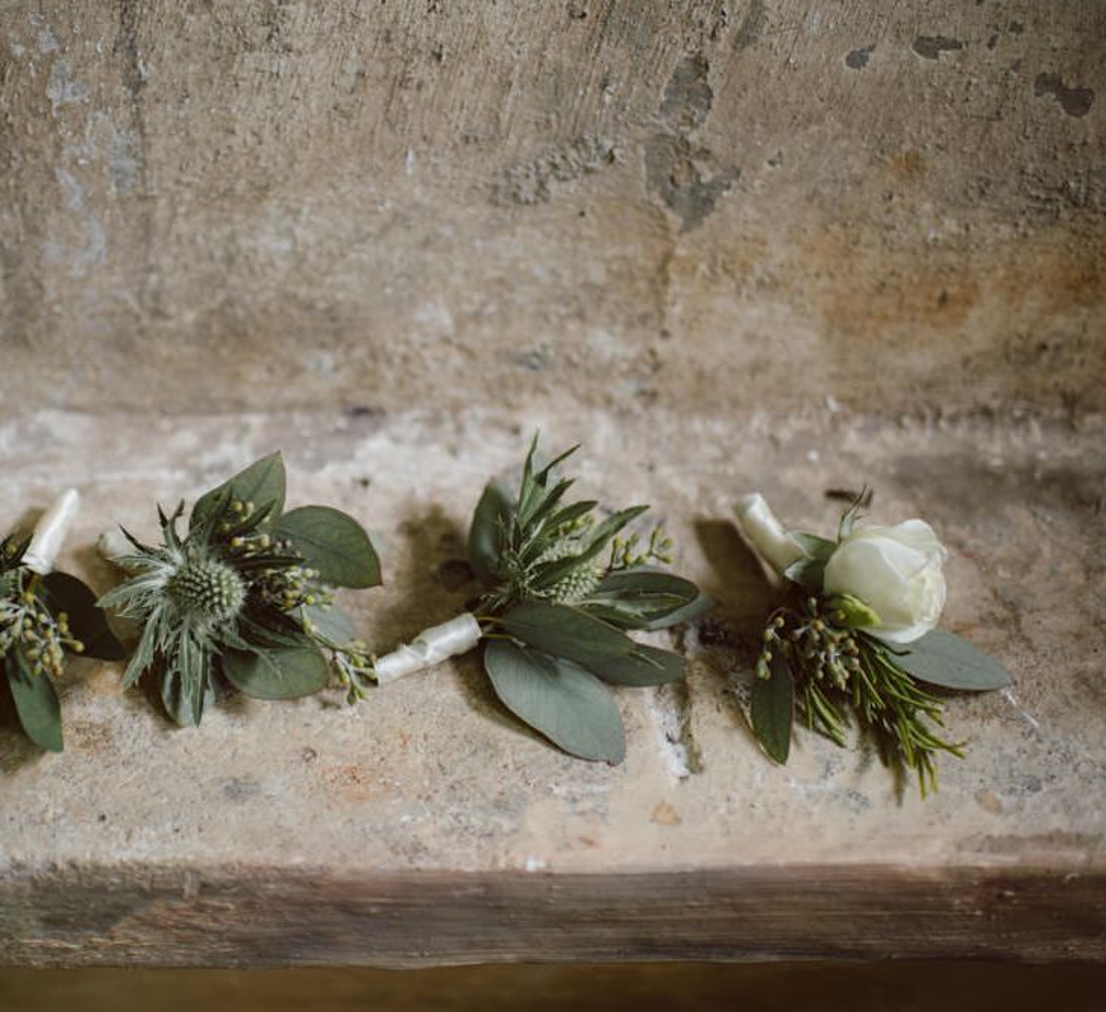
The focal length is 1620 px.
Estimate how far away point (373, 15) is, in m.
0.573
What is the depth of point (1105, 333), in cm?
66.2
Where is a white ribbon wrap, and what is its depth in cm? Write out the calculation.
Pixel: (430, 648)
Edges: (375, 674), (478, 624)
Apparent size = √((478 − 375)² + (674 − 624)²) = 114 px
True size ≈ 4.0 cm
Distance = focal length × true size / apparent size = 1620 × 4.0 / 114 = 56.8 cm
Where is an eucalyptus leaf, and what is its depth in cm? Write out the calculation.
Pixel: (557, 700)
Edges: (484, 648), (625, 751)
Apparent size = √((625 − 484)² + (751 − 648)²) = 175 px
True size ≈ 6.0 cm
Distance = focal length × true size / apparent size = 1620 × 6.0 / 175 = 55.5 cm
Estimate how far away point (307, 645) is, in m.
0.551
